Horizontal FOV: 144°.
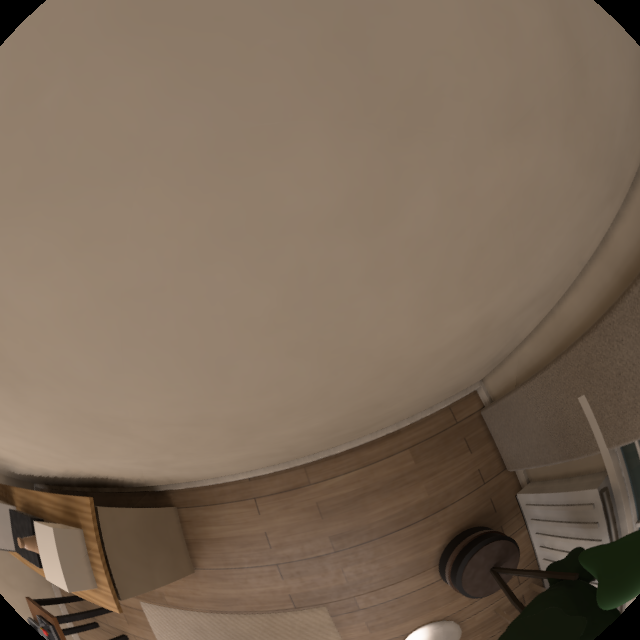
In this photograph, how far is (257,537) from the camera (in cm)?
122.0

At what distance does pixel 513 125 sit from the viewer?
14.9cm

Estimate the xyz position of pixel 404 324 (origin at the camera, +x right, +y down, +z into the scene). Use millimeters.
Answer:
(138, 7, 399)

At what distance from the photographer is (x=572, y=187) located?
9.38 inches

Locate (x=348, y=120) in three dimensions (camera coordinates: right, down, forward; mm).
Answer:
(19, -136, 135)

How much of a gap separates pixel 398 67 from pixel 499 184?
188mm

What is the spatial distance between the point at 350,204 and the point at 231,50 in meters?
0.149

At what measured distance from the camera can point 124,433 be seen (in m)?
0.423

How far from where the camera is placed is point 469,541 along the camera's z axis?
896mm

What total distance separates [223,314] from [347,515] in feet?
5.403

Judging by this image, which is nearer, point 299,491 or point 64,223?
point 64,223

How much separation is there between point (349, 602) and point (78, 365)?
195.5 cm

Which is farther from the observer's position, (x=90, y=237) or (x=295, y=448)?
(x=295, y=448)

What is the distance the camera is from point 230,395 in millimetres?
406

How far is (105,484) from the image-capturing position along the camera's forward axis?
1.112 metres

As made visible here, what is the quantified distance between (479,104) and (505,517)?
215.3 cm

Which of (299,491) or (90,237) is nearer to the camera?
(90,237)

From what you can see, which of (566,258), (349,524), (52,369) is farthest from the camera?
(349,524)

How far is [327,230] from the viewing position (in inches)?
8.25

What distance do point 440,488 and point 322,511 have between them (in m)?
0.790

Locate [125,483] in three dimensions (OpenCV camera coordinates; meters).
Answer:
(-1.339, 1.125, 1.120)

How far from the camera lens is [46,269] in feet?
0.402

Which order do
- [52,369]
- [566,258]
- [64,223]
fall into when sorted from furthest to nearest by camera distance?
[566,258]
[52,369]
[64,223]
